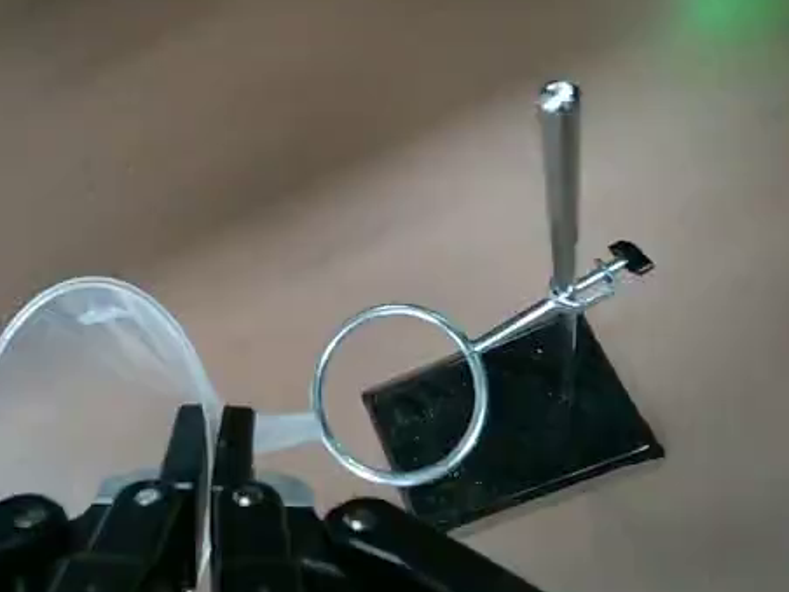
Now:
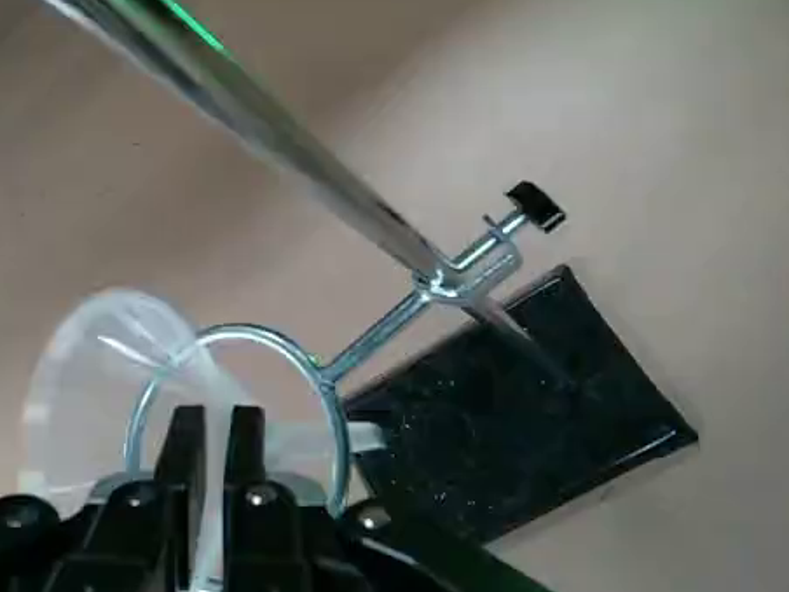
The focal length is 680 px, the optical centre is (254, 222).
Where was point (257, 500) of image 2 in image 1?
on the gripper
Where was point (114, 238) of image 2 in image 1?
[181, 222]
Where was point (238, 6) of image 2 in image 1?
[319, 38]
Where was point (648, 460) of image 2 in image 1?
[622, 466]
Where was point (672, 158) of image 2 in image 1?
[674, 233]
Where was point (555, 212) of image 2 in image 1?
[648, 263]
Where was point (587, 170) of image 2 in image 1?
[604, 231]
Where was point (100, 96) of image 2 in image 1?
[179, 94]
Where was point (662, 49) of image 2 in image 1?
[678, 145]
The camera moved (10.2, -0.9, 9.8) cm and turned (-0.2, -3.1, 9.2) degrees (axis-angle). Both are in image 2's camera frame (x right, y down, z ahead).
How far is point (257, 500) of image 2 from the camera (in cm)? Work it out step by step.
Match in image 1: it moves with the camera, so can't triangulate
Depth by eye ≈ 10.8 cm
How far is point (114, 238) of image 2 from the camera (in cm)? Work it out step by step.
Match in image 1: (181, 222)
Lens distortion: small
Without the rotation = (181, 222) rotated by (0.2, 3.1, -9.2) degrees = (219, 228)
Disparity in x = 219 - 114 = 105 px
Pixels from centre = 219 - 254 = -35 px
Depth = (focal length · move right - pixels from centre · move ahead) / disparity = (680 · 10.2 - (-35) · 9.8) / 105 = (6936 - (-343)) / 105 = 7279 / 105 = 69.3 cm
